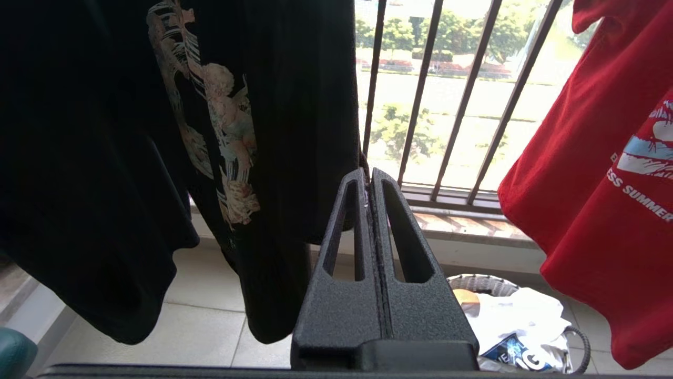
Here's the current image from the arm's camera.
Along the viewing direction, how far away is the point at [492, 180], in centimetres? 105.7 cm.
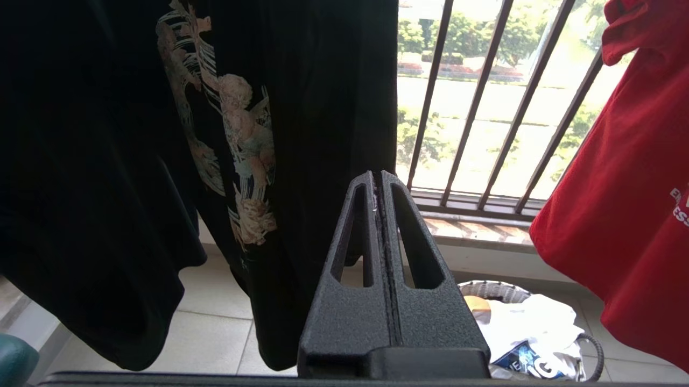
Along the viewing direction, how far away is the point at [447, 248], in centimetres? 101.6 cm.
